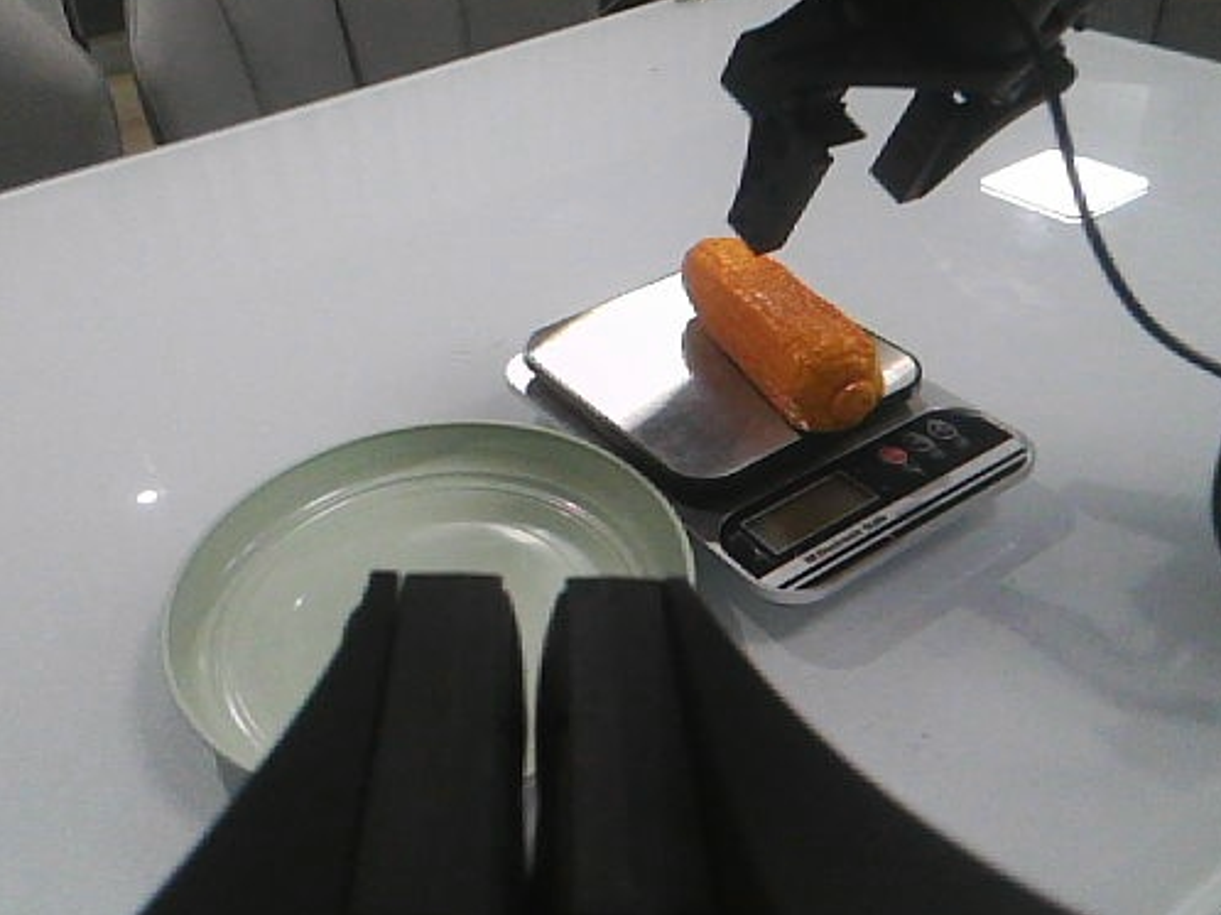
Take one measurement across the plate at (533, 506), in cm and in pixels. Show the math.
Physical span ≈ 19.6 cm
Edges: (164, 634), (677, 522)
Span in pixels = sqrt((677 - 164)^2 + (634 - 522)^2) = 525 px
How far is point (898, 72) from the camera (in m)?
0.377
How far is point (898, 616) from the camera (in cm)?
45.8
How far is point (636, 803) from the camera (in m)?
0.084
